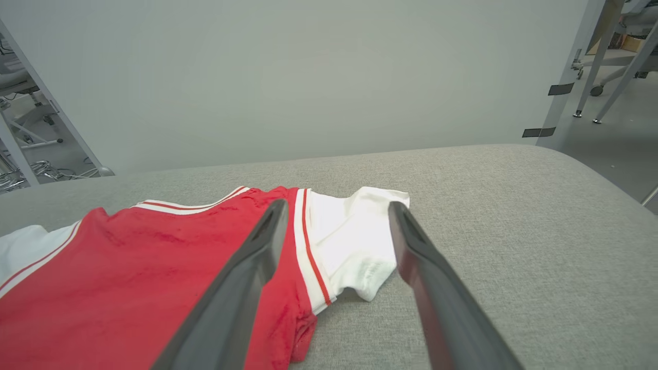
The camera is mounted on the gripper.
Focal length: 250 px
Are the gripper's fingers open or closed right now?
The gripper is open, with a clear gap between its two fingers.
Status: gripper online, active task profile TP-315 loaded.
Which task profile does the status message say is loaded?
The loaded task profile is TP-315.
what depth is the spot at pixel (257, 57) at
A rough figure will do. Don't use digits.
Fifty-one centimetres
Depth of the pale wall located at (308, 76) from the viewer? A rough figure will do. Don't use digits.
Fifty-three centimetres
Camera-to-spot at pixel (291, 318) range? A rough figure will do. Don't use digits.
Seventeen centimetres
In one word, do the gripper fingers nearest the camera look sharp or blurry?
Blurry
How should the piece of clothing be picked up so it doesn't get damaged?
Pinch a fold and lift gently
